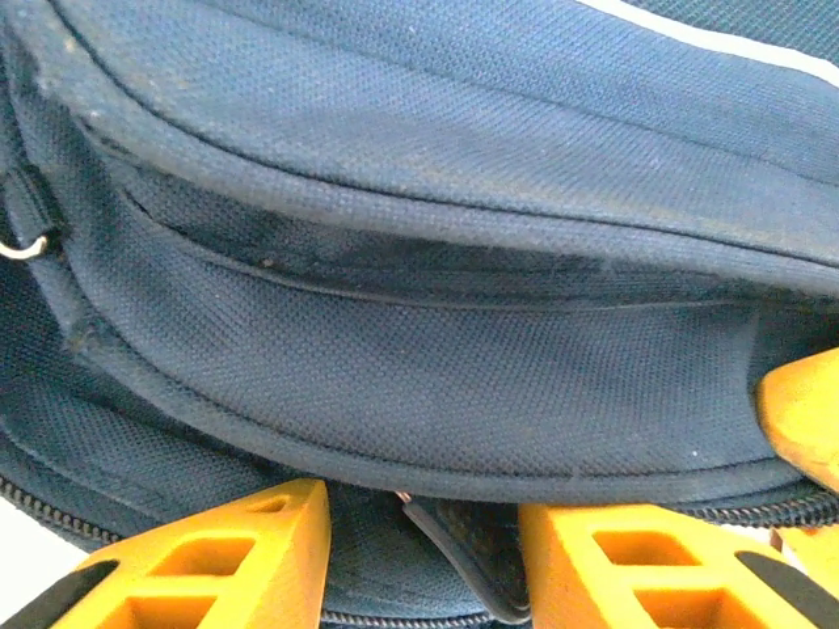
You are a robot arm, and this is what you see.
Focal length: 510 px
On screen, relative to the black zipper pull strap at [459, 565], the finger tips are higher.
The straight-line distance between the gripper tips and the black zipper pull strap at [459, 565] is 0.5 in.
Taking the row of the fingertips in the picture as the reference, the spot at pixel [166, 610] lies below it.
